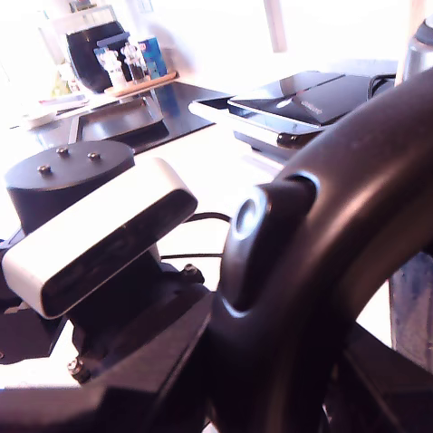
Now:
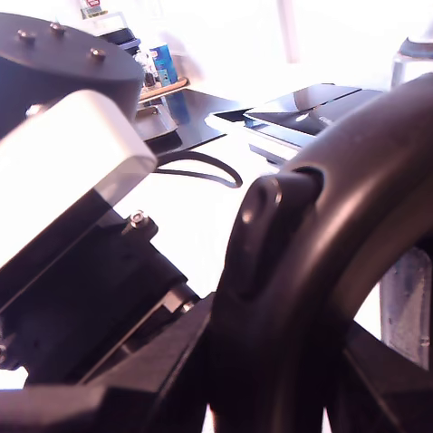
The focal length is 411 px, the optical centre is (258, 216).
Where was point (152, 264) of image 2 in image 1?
moved
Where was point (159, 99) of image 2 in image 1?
[149, 91]
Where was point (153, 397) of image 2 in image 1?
on the gripper
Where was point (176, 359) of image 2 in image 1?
on the gripper
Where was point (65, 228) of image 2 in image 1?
moved
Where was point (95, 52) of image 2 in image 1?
moved
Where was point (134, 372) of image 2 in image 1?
on the gripper
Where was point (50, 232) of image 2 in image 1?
moved
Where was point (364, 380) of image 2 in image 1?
on the gripper
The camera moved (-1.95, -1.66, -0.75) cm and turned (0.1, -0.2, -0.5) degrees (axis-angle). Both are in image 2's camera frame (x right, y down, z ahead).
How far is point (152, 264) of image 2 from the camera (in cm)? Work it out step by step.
Same point in image 1: it moved, so can't triangulate
Depth ~ 16.2 cm
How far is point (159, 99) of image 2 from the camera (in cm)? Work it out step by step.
Same point in image 1: (149, 91)
Lens distortion: small
With the camera's turn undone = (149, 91) rotated by (-0.1, 0.2, 0.5) degrees = (152, 91)
Shift in y = 91 - 99 = -8 px, too small to triangulate
Depth ~ 120.6 cm
